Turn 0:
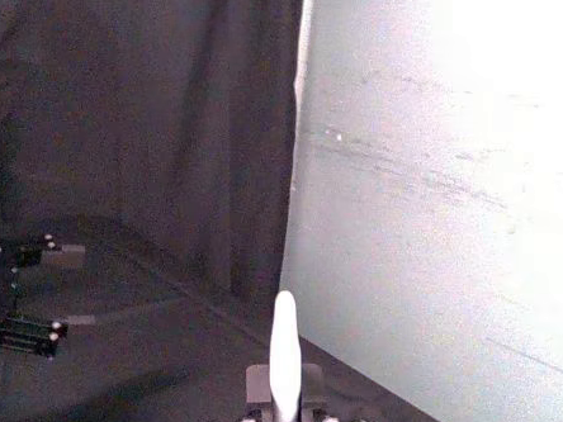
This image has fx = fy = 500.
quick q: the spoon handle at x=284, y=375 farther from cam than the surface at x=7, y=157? no
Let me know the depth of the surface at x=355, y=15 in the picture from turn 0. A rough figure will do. 82 centimeters
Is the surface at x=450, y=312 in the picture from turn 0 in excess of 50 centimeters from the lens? yes
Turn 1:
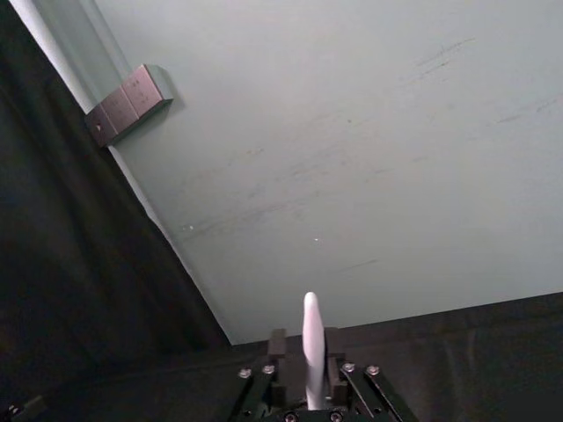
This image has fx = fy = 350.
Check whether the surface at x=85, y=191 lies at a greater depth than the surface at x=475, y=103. yes
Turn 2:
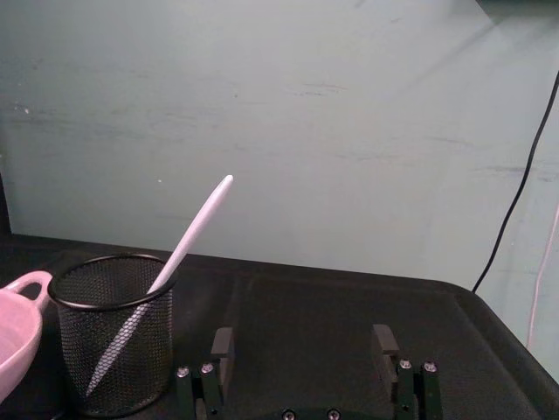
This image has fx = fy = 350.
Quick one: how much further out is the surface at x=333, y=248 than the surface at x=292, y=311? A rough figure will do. 43 centimeters
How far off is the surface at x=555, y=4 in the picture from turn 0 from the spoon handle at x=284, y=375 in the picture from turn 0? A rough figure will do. 66 centimeters
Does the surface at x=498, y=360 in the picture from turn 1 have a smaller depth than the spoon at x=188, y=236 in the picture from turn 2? no
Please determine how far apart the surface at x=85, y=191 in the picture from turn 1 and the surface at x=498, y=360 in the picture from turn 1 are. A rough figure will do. 93 centimeters
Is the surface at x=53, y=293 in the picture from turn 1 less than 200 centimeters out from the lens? yes
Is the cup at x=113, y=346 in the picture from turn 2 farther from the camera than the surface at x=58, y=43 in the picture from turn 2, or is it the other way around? the surface at x=58, y=43 in the picture from turn 2
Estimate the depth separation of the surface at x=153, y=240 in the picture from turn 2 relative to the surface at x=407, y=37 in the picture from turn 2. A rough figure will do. 18 centimeters
